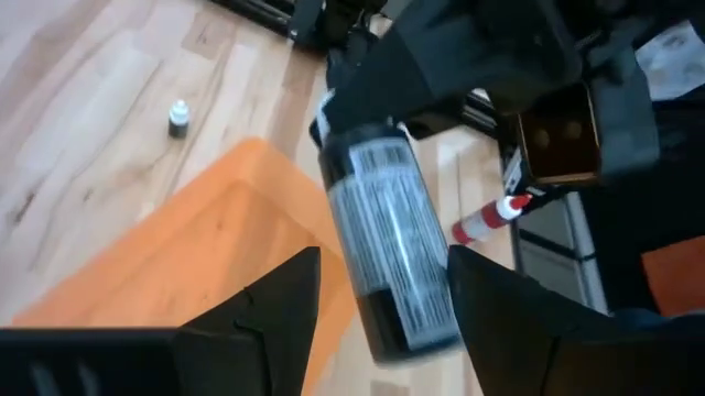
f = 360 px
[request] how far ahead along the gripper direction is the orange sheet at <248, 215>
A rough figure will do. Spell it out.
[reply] Twenty-six centimetres
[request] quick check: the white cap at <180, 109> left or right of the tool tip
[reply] Left
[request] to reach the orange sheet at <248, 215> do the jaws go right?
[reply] No
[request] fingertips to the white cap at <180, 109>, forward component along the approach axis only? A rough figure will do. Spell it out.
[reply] Twenty-eight centimetres
